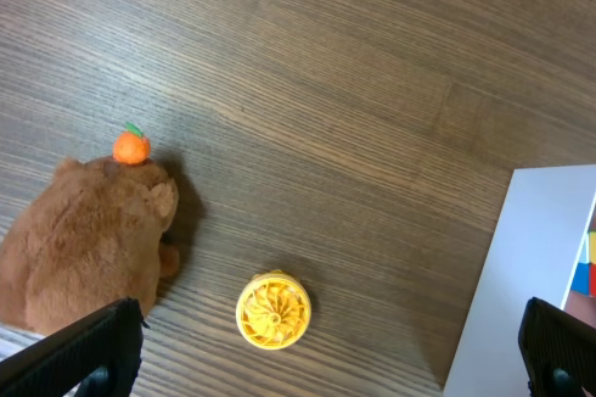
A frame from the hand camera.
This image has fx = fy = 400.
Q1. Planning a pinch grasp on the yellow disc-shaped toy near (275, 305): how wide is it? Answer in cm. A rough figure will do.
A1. 5 centimeters.

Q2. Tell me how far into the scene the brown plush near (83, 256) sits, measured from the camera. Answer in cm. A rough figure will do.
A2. 20 centimeters.

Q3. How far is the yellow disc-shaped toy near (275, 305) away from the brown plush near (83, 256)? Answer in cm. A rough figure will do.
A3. 12 centimeters.

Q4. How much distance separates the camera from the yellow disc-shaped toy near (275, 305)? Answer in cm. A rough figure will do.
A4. 27 centimeters.

